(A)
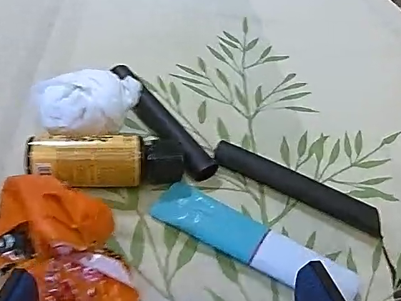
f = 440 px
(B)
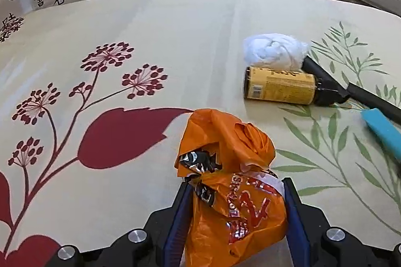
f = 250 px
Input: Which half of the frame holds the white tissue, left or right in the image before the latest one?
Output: left
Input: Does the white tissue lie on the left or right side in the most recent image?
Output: right
